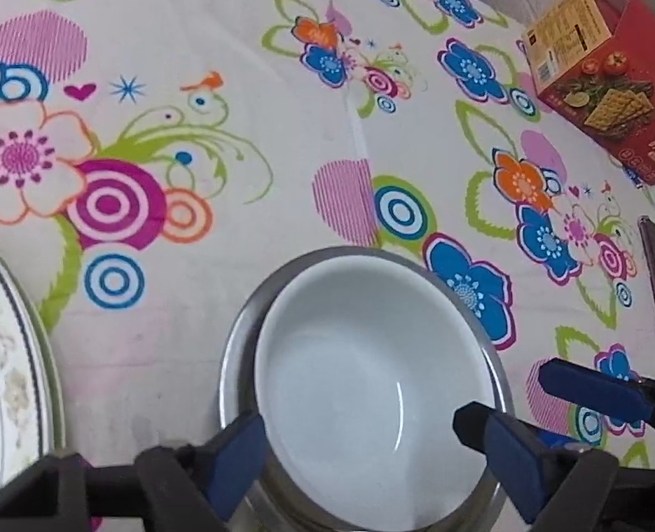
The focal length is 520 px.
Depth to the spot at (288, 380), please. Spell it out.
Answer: Twenty-three centimetres
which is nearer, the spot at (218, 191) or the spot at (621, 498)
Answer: The spot at (621, 498)
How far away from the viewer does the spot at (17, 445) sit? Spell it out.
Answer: Fifteen centimetres
